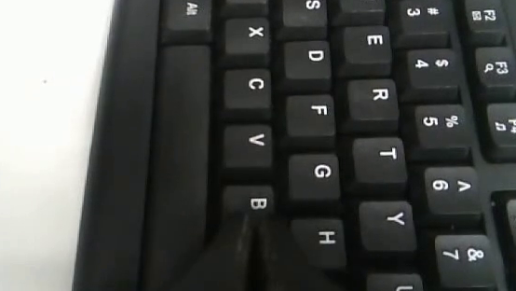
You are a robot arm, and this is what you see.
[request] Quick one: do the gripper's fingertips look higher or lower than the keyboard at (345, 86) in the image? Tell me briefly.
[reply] In the image, the gripper's fingertips appear lower than the keyboard at (345, 86).
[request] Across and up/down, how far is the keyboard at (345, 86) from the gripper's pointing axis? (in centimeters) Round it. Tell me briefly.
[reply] Go 3 cm to the right and 4 cm up.
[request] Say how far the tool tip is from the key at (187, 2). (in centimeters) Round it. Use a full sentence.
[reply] Measured at the fingertips, my distance to the key at (187, 2) is 9 cm.
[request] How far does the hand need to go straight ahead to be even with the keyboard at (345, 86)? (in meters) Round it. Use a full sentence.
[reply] The keyboard at (345, 86) lies ahead of the gripper tips, along the gripper axis, by 0.04 m.
